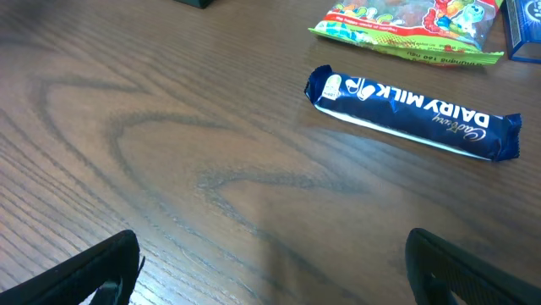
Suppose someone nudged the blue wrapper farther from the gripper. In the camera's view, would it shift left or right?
right
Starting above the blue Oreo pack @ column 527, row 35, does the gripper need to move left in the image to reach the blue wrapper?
yes
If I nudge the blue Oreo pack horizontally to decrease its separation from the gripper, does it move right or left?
left
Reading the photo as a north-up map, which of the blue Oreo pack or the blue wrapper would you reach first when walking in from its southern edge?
the blue wrapper
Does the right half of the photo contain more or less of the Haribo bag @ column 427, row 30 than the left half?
more
